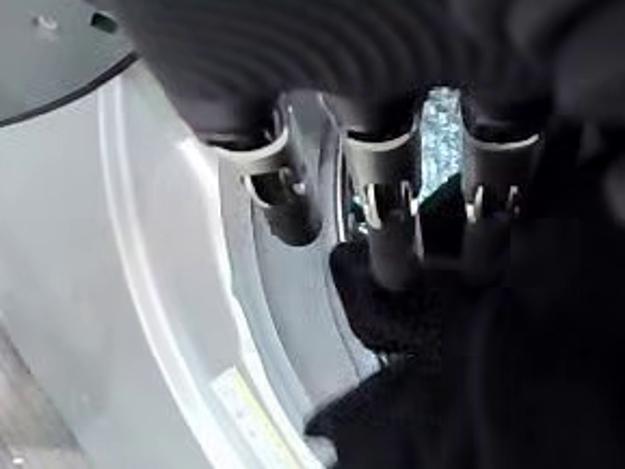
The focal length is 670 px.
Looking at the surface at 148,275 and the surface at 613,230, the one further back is the surface at 148,275.
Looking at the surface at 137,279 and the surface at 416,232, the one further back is the surface at 137,279.
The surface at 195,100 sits 11.0 centimetres from the camera.
